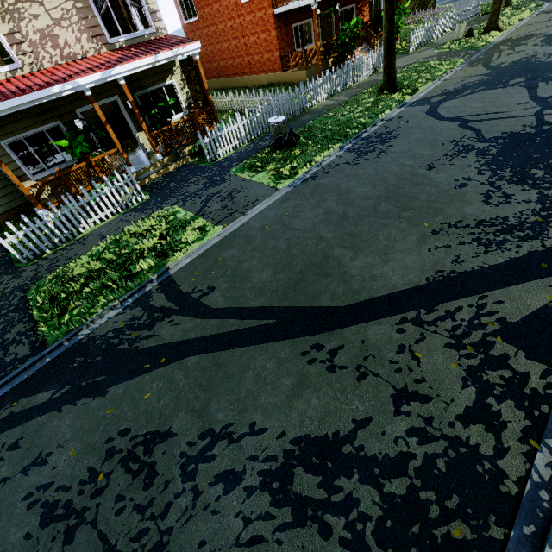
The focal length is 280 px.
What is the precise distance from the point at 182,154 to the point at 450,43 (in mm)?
18788

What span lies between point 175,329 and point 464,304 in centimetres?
495

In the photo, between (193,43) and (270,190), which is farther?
(193,43)

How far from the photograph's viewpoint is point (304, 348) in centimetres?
434

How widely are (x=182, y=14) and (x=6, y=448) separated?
92.3 ft

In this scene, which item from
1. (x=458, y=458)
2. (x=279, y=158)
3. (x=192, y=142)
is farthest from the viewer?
(x=192, y=142)

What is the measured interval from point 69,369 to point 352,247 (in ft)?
19.4

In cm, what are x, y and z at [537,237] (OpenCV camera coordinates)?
(469, -69, 495)

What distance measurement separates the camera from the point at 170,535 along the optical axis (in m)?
3.04

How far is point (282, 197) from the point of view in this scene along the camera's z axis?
804 cm

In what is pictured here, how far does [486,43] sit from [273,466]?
77.6 ft

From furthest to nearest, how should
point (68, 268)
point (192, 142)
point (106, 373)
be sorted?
point (192, 142) > point (68, 268) > point (106, 373)

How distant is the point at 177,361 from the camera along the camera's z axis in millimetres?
4664

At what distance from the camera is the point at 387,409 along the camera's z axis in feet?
11.4

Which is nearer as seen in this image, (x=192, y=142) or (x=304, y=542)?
(x=304, y=542)

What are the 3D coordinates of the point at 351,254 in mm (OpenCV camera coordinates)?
(1542, -432, 5641)

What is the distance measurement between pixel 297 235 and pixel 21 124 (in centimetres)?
1056

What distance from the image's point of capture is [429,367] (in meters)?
3.73

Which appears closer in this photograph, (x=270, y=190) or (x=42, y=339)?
(x=42, y=339)

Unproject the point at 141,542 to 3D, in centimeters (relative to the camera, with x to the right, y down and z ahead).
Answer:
(-148, 294, 304)

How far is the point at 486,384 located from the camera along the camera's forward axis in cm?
345

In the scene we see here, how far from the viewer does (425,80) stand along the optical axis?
13.1 m

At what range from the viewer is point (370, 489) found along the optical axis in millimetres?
2961
